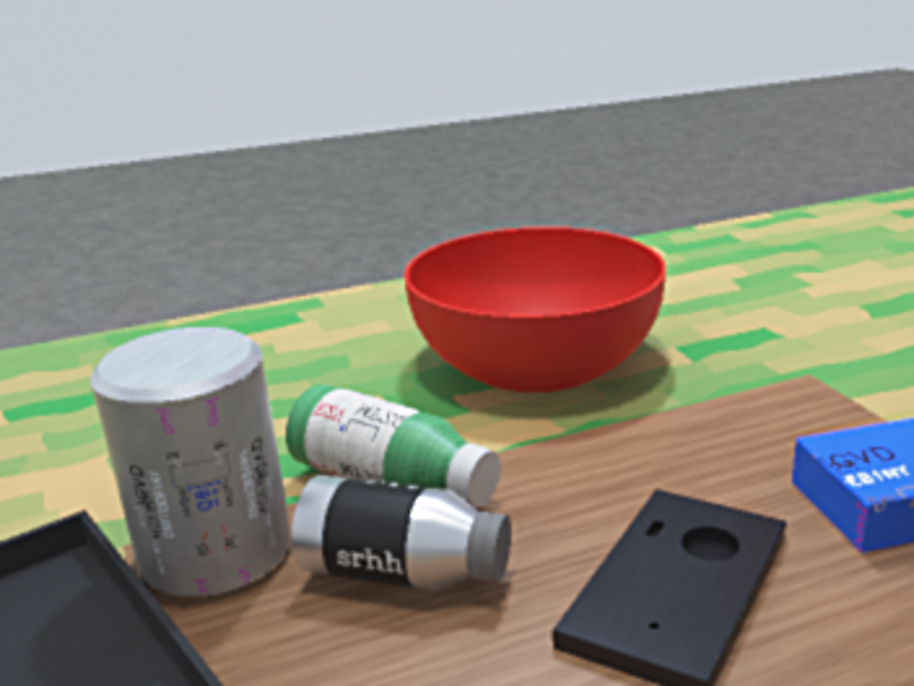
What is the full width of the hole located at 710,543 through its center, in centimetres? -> 3 centimetres
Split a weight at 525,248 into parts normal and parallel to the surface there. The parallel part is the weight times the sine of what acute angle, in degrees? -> 83°
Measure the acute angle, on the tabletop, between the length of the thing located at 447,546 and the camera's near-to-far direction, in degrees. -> 71°
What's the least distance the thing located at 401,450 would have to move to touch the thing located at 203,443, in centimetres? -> 3 centimetres
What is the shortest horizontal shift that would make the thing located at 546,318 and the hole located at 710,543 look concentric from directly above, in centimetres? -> 24 centimetres
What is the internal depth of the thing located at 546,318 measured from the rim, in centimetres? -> 7 centimetres
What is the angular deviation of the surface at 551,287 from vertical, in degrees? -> 33°
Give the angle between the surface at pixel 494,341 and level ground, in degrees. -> 81°
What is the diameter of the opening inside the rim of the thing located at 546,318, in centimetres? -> 17 centimetres
